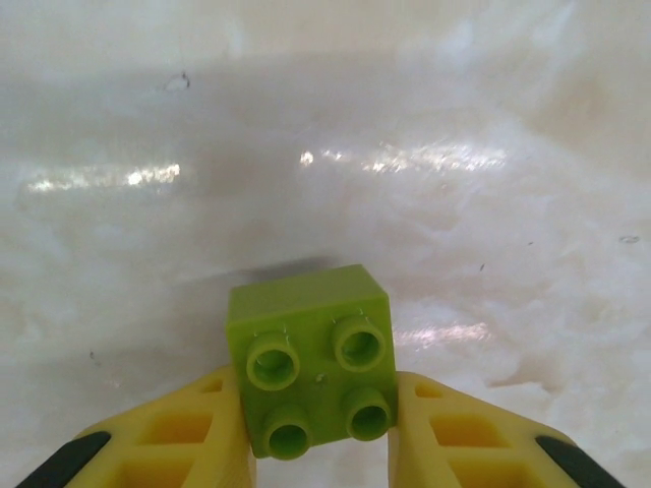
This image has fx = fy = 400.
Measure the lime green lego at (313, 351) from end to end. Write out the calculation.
Real size ≈ 3.6 cm
Edges: (299, 275), (331, 441)
Apparent size = √((331 - 299)² + (441 - 275)²) = 169 px
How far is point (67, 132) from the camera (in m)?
0.09
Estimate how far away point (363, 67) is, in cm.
9.8
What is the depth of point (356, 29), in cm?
9.6
